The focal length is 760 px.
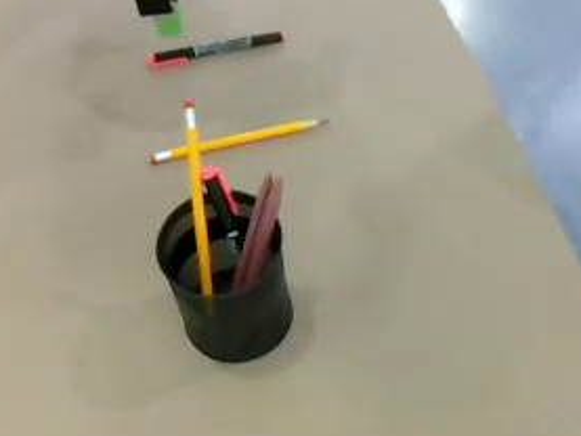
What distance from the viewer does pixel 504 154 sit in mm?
639

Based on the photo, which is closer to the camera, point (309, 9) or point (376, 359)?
point (376, 359)

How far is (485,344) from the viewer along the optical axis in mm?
535

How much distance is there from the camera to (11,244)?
0.621 m

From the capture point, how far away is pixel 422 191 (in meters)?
0.621

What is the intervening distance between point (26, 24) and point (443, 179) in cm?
48.9

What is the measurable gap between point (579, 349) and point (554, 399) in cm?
4.6

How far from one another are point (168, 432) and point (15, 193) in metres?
0.275

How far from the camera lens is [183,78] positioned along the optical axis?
721 millimetres

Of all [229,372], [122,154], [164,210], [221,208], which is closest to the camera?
[221,208]

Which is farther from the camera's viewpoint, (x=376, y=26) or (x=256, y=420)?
(x=376, y=26)

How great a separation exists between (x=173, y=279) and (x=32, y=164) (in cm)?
25.3

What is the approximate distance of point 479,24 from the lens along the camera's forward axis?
214.4cm

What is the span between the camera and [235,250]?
519mm

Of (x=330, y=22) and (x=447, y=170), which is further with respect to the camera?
(x=330, y=22)

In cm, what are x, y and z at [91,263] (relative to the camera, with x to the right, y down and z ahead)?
(-16.2, 3.5, 60.4)

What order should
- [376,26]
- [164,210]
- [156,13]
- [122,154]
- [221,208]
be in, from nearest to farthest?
[221,208] → [156,13] → [164,210] → [122,154] → [376,26]

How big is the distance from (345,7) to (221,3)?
0.130 metres

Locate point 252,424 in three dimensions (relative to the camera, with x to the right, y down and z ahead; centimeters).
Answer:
(-2.7, 14.2, 51.3)

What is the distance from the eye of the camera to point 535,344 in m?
0.532

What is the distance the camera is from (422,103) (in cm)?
67.8

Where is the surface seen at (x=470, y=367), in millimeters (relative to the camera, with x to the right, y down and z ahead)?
(129, 106, 526)

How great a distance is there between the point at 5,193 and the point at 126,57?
0.189 metres
